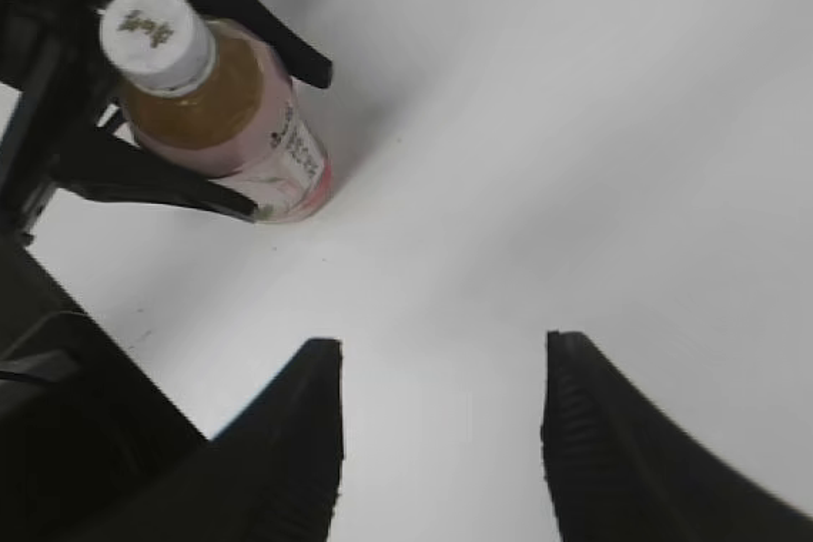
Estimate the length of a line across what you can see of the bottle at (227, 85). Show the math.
True span ≈ 5.4 cm
Edges: (178, 163), (257, 39)
Span in pixels = √((257 - 178)² + (163 - 39)²) = 147 px
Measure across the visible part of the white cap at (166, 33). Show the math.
True span ≈ 2.8 cm
Edges: (123, 73), (193, 9)
Span in pixels = √((193 - 123)² + (73 - 9)²) = 95 px
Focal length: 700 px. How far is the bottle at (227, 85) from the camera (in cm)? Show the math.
Depth = focal length × true span / span in pixels = 700 × 5.4 / 147 = 25.7 cm
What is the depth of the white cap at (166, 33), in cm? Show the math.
Depth = focal length × true span / span in pixels = 700 × 2.8 / 95 = 20.6 cm
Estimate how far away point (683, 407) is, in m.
0.419
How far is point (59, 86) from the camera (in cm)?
25.2
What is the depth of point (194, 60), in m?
0.216
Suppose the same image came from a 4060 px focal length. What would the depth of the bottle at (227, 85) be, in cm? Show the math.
Depth = focal length × true span / span in pixels = 4060 × 5.4 / 147 = 149.1 cm
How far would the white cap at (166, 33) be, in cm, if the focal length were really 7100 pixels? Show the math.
Depth = focal length × true span / span in pixels = 7100 × 2.8 / 95 = 209.3 cm
